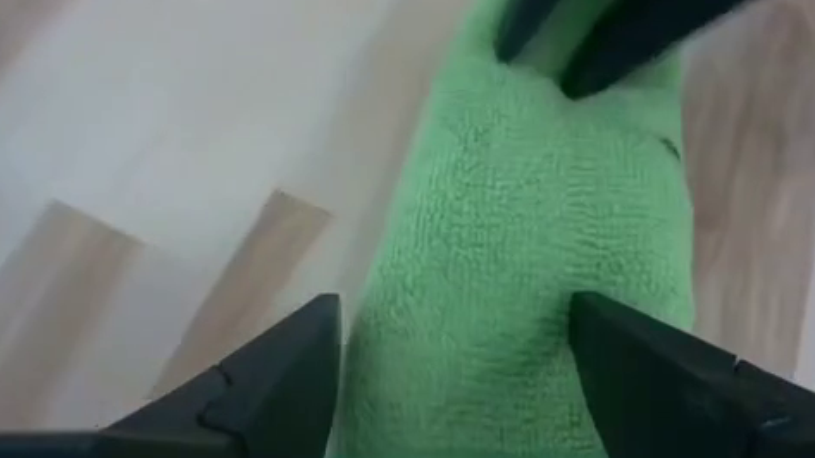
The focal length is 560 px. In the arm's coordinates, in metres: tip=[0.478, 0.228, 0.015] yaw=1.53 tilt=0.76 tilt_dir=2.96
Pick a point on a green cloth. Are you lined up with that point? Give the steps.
Green cloth: pixel (541, 212)
Going straight down, the gripper lands at: (453, 315)
Error right in the image ≈ 0.020 m
Error up in the image ≈ 0.023 m
Image right, in the arm's axes = (cos(yaw), sin(yaw)) = (cos(1.53), sin(1.53)) = (0.041, 0.999)
Image up, in the arm's axes = (-sin(yaw), cos(yaw)) = (-0.999, 0.041)
Move = error right × image right + error up × image up = 0.020 × (0.041, 0.999) + 0.023 × (-0.999, 0.041) = (-0.022, 0.021) m
New position = tip + move = (0.478, 0.228) + (-0.022, 0.021) = (0.456, 0.249) m
Distance to move = √((-0.022)² + 0.021²) = 0.030 m
Lined up (within 0.02 m)? 0.030 ≥ 0.02, so no
